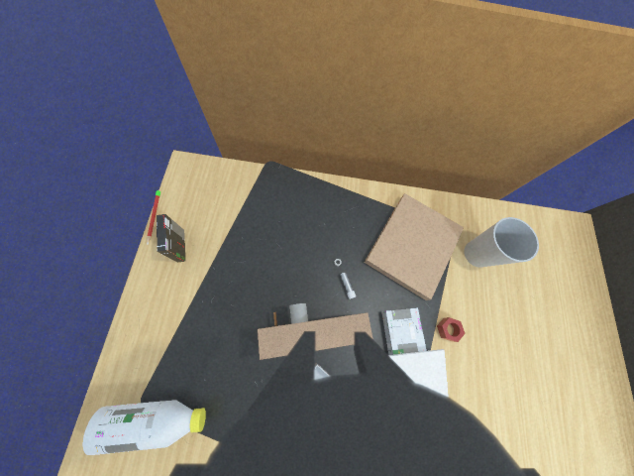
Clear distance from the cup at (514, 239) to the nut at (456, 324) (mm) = 123
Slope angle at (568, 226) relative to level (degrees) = 0
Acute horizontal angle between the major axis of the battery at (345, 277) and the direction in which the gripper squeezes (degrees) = 69
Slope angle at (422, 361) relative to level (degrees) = 16
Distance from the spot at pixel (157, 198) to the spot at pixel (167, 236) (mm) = 139
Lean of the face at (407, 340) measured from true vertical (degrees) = 90
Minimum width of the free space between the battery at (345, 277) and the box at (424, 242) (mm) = 45
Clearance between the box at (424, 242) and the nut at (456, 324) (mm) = 45
